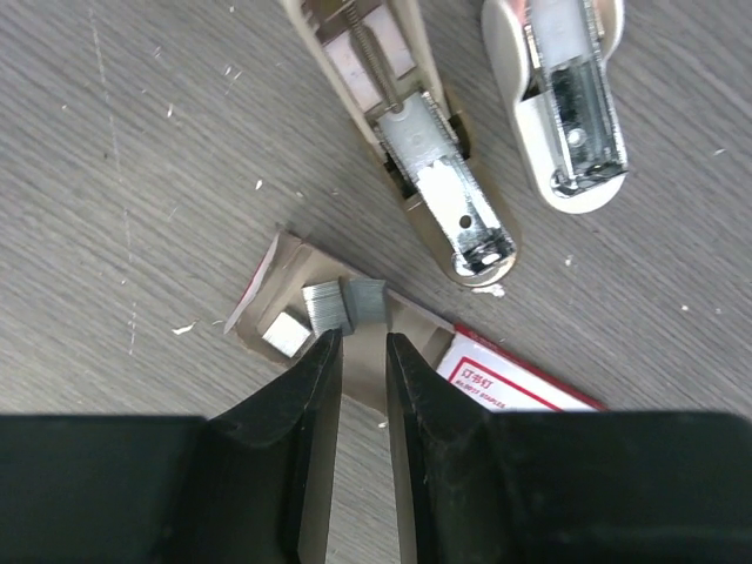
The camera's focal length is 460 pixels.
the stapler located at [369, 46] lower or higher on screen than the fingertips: higher
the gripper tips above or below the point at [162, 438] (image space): above
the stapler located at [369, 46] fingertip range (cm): 9
